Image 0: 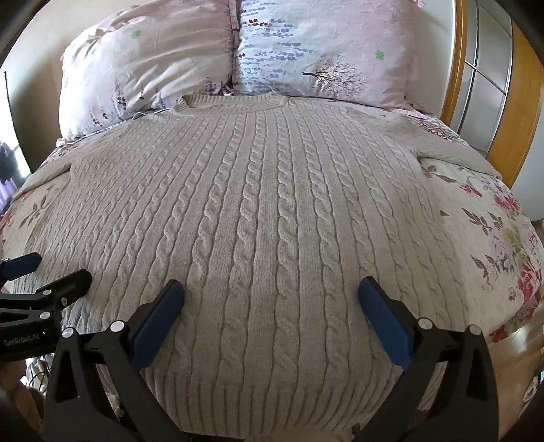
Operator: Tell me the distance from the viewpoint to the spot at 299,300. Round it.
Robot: 0.11 m.
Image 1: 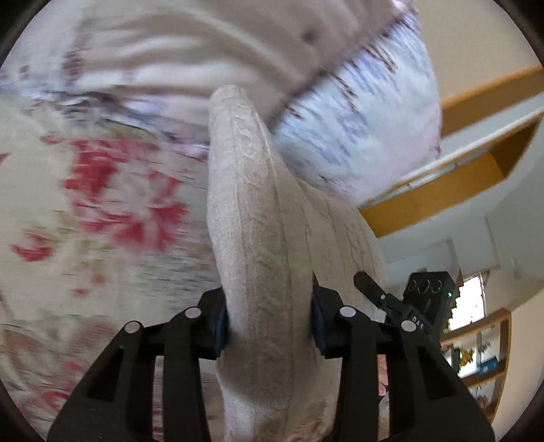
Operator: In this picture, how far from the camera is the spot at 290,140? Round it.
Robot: 0.29 m.
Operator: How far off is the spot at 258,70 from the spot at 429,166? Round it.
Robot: 0.81 m.
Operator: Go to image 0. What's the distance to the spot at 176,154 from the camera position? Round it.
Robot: 0.22 m.
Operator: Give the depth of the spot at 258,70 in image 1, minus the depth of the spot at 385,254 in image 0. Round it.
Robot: 0.04 m.
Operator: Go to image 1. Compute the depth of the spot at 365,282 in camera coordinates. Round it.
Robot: 0.20 m.
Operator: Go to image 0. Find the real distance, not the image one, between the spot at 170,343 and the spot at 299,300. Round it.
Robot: 0.08 m.
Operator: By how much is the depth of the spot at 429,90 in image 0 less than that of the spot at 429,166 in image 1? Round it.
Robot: 0.23 m.
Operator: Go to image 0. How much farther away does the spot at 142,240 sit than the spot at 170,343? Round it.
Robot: 0.04 m.
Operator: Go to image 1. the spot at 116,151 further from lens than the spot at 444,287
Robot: No.
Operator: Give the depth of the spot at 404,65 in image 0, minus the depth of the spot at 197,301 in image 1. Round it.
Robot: 0.13 m.
